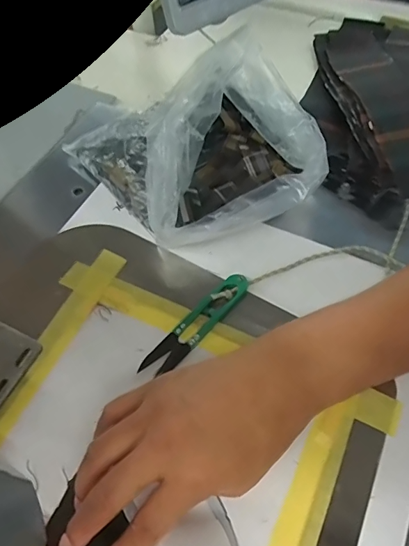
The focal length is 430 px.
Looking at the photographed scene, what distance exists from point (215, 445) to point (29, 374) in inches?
6.26

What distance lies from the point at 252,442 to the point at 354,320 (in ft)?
0.303

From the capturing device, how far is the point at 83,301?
0.346m

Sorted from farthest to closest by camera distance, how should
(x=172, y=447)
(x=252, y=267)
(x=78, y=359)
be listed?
(x=252, y=267) > (x=78, y=359) > (x=172, y=447)

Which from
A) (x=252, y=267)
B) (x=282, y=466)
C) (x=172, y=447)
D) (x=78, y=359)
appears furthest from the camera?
(x=252, y=267)

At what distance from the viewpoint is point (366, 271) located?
1.154 ft

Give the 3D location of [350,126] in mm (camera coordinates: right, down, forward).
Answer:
(143, -144, 422)

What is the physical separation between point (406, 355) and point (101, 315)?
21.9 centimetres

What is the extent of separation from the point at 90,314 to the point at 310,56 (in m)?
0.418

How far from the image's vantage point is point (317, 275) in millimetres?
351

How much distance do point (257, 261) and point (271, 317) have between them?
2.01 inches

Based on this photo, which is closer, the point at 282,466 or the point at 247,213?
the point at 282,466

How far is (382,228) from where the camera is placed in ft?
1.296

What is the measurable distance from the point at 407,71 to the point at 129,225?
34.7 cm

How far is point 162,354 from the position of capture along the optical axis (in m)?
0.317

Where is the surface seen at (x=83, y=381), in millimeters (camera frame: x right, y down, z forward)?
(-88, 79, 313)

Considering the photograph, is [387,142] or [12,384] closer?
[12,384]

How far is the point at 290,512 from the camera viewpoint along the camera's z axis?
0.264 meters

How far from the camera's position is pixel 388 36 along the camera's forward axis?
0.544m

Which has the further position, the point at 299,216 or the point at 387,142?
the point at 299,216

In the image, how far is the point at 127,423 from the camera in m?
0.247

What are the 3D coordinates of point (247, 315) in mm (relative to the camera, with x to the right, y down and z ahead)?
(34, 33, 334)

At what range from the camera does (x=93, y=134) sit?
424 millimetres
